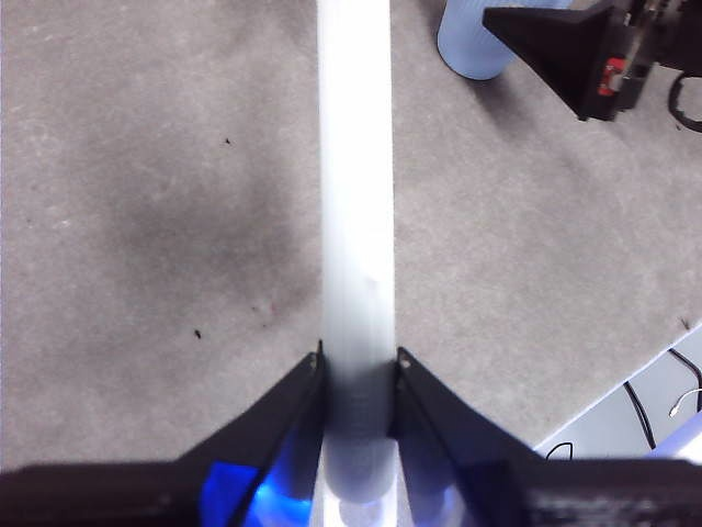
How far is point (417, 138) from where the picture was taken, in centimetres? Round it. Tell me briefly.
I'd estimate 34 cm.

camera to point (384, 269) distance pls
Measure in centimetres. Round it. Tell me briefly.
The camera is 12 cm from point (384, 269).

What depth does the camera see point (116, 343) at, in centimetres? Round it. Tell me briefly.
Point (116, 343) sits about 26 cm away.

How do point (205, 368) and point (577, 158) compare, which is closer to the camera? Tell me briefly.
Point (205, 368) is nearer the lens.

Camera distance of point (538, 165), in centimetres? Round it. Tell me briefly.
Roughly 36 cm from the viewpoint.

